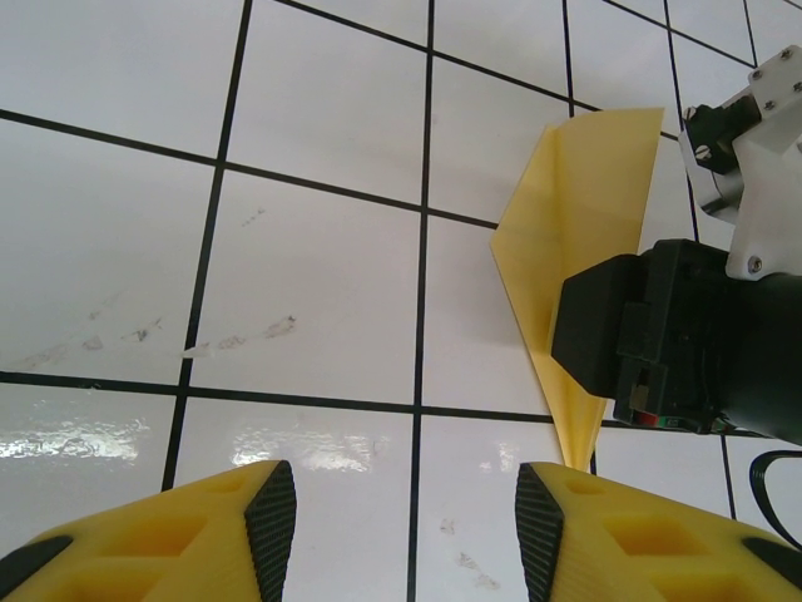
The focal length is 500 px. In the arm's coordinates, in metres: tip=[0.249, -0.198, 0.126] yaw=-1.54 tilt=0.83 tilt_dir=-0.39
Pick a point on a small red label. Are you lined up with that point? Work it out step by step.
Small red label: pixel (643, 415)
Going straight down, the gripper lands at: (285, 464)
Gap right in the image ≈ 0.110 m
Gap up in the image ≈ 0.017 m
Image right, in the arm's axes = (cos(yaw), sin(yaw)) = (cos(-1.54), sin(-1.54)) = (0.031, -1.000)
Image up, in the arm's axes = (-sin(yaw), cos(yaw)) = (1.000, 0.031)
Move = gap right × image right + gap up × image up = 0.110 × (0.031, -1.000) + 0.017 × (1.000, 0.031) = (0.020, -0.109) m
Target = tip + move = (0.249, -0.198) + (0.020, -0.109) = (0.269, -0.307) m
Length of the move = √(0.020² + (-0.109)²) = 0.111 m
Lined up (within 0.02 m)? 0.111 ≥ 0.02, so no
